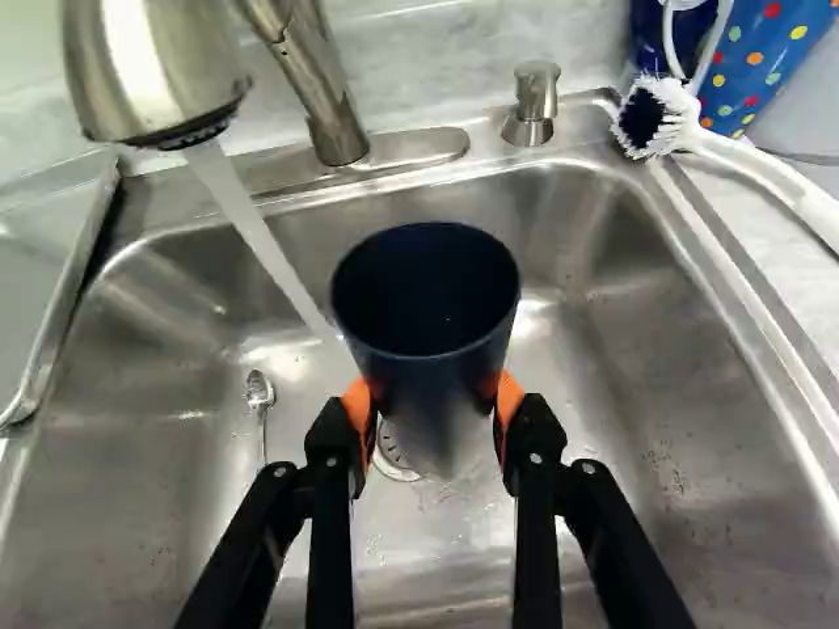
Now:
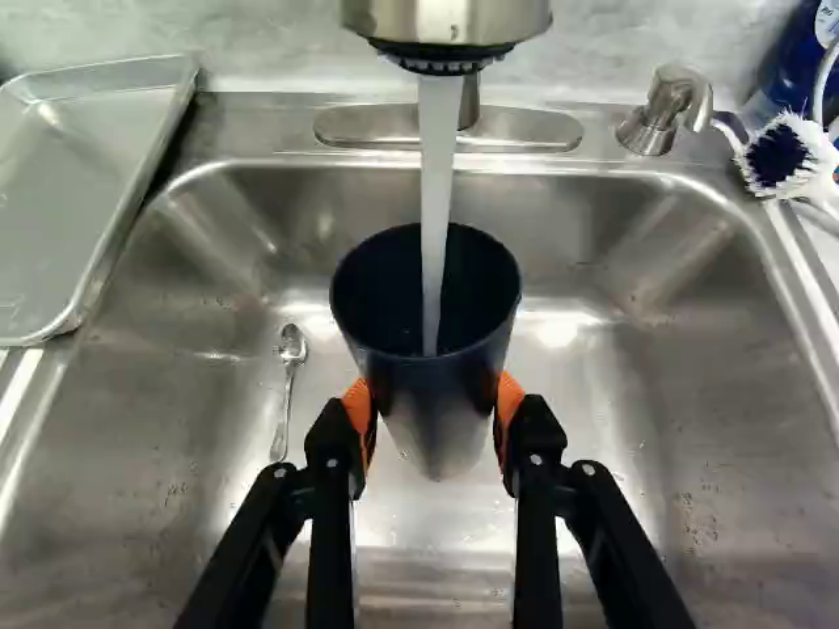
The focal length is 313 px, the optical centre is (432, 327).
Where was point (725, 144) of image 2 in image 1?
[604, 118]
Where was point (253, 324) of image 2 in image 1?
[215, 378]
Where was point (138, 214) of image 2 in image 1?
[77, 300]
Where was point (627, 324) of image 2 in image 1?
[567, 303]
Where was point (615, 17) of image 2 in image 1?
[474, 32]
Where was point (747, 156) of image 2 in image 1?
[620, 124]
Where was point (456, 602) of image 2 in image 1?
[452, 608]
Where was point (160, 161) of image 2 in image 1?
[93, 248]
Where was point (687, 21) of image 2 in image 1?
[541, 18]
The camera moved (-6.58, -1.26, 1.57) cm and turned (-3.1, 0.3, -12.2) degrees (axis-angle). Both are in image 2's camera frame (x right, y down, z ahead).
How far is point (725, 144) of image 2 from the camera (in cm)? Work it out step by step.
Same point in image 1: (604, 118)
Lens distortion: too large to triangulate
Depth by eye ~ 30.7 cm
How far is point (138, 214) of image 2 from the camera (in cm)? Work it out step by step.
Same point in image 1: (77, 300)
Lens distortion: too large to triangulate
Depth by eye ~ 25.3 cm
